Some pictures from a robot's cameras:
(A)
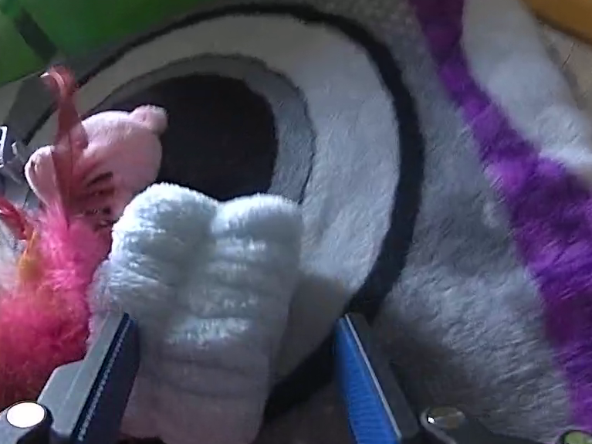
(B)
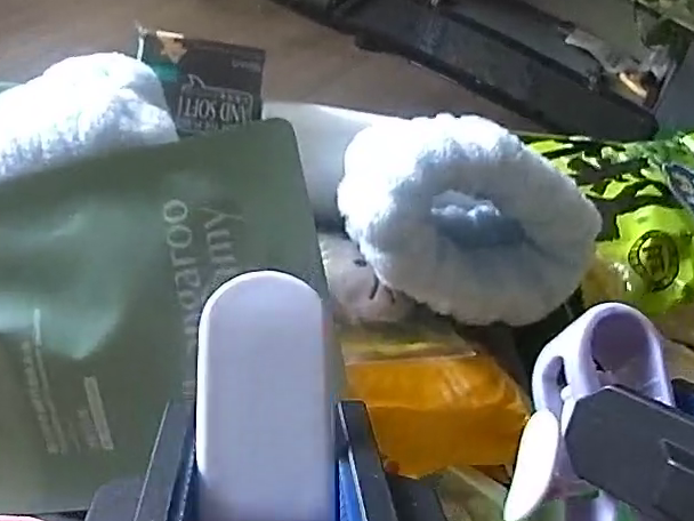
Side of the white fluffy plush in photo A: left.
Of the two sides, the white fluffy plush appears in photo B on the right.
